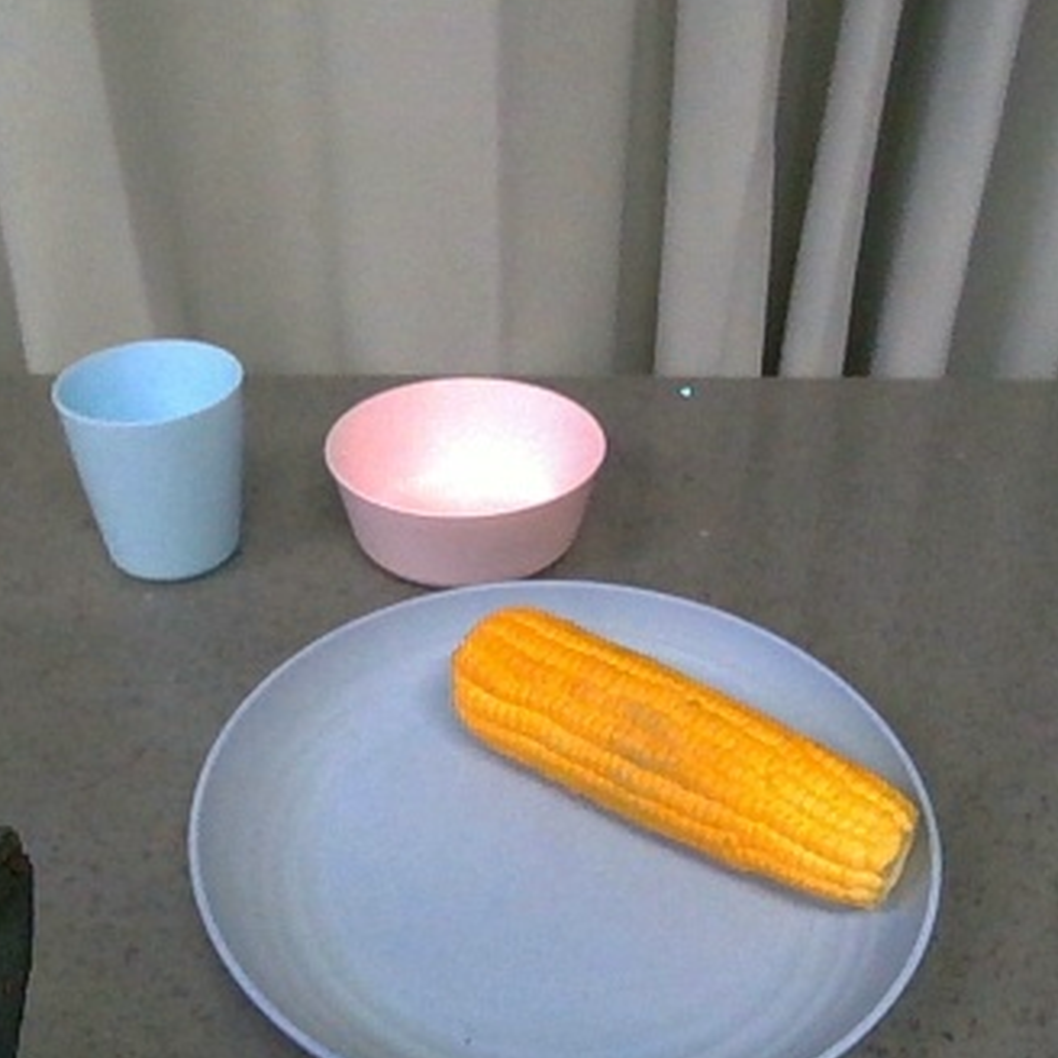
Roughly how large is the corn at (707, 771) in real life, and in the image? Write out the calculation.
Real size ~ 15.5 cm
Edges: (459, 648), (900, 868)
Size in the image = sqrt((900 - 459)**2 + (868 - 648)**2) = 493 px
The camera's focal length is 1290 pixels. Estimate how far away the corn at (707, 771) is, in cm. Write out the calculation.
Distance from the camera = focal length * real size / size in the image = 1290 * 15.5 / 493 = 40.6 cm
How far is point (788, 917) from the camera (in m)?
0.384
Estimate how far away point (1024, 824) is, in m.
0.425
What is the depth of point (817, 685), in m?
0.440
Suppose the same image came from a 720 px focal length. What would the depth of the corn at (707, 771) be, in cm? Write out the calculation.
Distance from the camera = focal length * real size / size in the image = 720 * 15.5 / 493 = 22.6 cm
